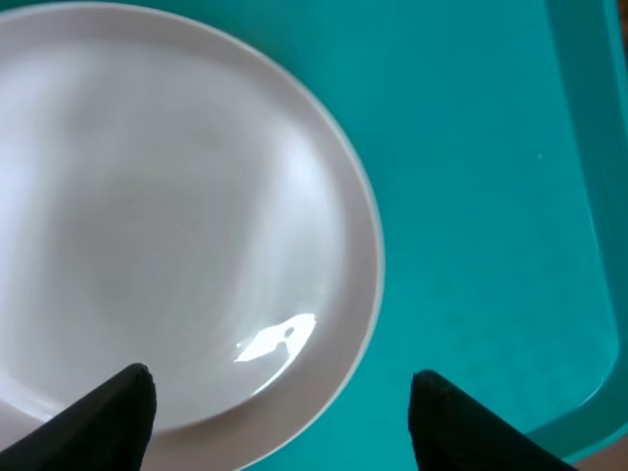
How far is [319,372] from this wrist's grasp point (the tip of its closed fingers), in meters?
0.095

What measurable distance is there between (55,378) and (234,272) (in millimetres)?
86

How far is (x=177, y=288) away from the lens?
165 mm

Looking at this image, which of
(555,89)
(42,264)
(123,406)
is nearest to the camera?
(123,406)

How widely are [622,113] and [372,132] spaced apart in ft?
0.320

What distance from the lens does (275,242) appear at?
0.172 metres

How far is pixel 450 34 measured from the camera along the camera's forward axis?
0.161m

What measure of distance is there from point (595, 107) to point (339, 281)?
12.3 cm

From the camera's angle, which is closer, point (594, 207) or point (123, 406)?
point (123, 406)

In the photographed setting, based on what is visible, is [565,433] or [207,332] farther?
[565,433]

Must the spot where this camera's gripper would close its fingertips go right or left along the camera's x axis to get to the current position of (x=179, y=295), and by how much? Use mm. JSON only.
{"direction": "left", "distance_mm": 46}

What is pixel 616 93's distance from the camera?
170 mm

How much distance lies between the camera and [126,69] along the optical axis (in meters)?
0.138

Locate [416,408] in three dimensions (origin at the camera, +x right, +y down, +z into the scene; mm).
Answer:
(22, 38, 94)

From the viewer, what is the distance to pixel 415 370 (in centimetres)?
20.6

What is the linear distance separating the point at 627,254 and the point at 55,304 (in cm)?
24.7

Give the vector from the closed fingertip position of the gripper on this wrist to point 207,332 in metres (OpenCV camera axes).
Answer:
(-0.037, 0.006, 0.079)

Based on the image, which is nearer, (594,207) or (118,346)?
(118,346)

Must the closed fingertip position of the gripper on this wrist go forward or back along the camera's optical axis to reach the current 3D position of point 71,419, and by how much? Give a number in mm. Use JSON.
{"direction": "back", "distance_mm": 31}

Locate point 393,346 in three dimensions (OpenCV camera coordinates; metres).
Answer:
(0.036, 0.051, 0.200)

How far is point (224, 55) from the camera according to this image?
0.141m

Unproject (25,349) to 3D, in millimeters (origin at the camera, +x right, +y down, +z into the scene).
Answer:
(-115, 46, 161)

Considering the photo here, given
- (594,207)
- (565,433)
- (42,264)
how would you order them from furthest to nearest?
(565,433) → (594,207) → (42,264)

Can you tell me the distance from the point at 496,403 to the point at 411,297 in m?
0.083

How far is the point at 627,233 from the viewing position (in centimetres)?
19.6

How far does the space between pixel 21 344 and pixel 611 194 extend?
253 millimetres

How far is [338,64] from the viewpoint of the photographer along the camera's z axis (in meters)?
0.157
